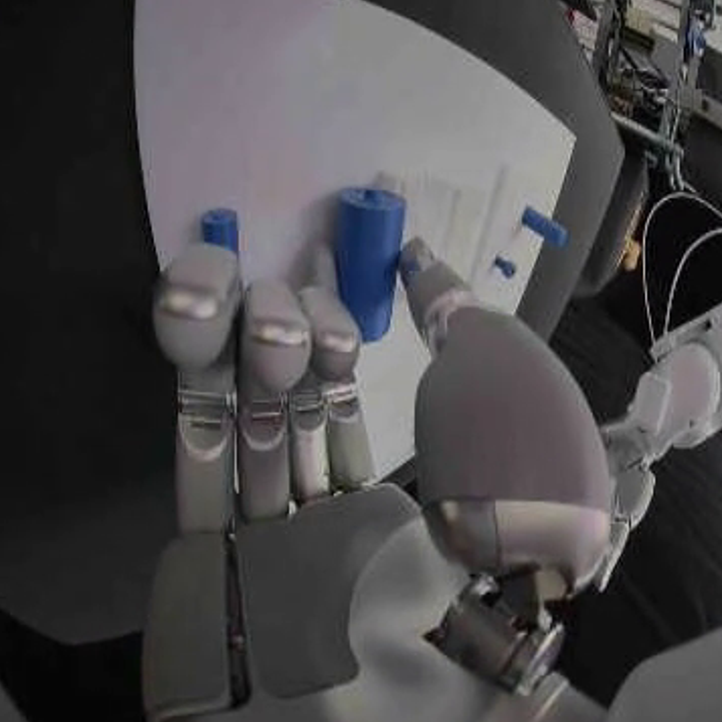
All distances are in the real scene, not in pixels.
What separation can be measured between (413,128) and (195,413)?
0.465 ft

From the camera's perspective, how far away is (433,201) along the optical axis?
15.2cm

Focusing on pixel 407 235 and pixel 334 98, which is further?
pixel 407 235

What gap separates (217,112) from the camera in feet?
0.246

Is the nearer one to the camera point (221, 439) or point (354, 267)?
point (221, 439)

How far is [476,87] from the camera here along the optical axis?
0.399 ft

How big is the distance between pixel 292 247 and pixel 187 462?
8.7 centimetres

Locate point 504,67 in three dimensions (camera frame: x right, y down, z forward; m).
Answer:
(0.095, -0.155, 0.123)

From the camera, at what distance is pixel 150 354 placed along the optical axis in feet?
0.370

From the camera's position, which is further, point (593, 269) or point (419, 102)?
point (593, 269)

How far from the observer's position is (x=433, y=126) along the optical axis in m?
0.124

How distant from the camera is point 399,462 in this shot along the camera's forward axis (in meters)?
0.368

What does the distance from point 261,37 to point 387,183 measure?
0.082 metres

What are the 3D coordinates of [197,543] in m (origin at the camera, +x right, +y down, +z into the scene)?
(-0.050, 0.046, 0.070)

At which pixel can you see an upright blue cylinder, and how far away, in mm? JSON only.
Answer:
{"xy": [367, 257], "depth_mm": 114}

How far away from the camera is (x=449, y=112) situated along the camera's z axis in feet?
0.404

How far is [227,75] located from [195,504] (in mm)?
118

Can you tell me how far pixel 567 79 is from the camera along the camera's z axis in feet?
0.512
